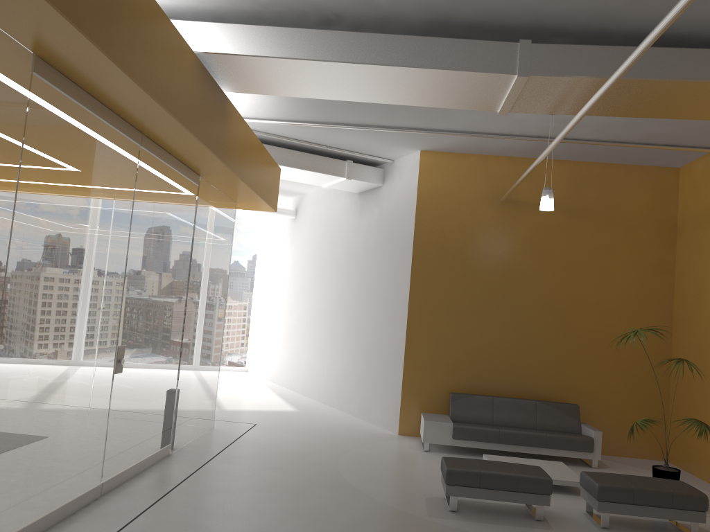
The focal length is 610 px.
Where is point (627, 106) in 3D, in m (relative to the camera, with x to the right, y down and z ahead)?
(2.66, -1.56, 6.01)

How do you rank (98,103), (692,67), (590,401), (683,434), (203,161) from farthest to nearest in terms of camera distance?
(590,401)
(683,434)
(203,161)
(692,67)
(98,103)

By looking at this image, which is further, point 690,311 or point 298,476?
point 690,311

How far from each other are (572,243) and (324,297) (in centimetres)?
512

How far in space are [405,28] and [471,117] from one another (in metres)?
2.55

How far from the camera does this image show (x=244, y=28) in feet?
18.4

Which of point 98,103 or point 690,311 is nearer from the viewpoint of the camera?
point 98,103

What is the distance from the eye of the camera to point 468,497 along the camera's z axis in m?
5.83

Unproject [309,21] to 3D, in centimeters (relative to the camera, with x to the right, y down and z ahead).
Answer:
(-43, -231, 581)

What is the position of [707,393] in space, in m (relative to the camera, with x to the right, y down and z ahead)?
(4.71, 1.71, 8.22)

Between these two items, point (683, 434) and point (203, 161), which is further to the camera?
point (683, 434)

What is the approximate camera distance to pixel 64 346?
4.63 meters

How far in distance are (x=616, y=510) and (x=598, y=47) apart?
4220 millimetres

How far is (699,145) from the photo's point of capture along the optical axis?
8.45 m

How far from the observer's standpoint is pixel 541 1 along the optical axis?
5.10m

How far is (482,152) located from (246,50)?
5.05 m

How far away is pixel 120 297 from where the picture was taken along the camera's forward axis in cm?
553

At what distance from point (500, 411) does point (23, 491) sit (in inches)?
257

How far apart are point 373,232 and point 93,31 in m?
7.57

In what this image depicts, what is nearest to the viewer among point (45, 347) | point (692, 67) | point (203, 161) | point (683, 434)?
point (45, 347)

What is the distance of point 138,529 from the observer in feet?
15.5

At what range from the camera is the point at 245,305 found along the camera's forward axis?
16.8 metres

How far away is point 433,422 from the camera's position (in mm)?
8469
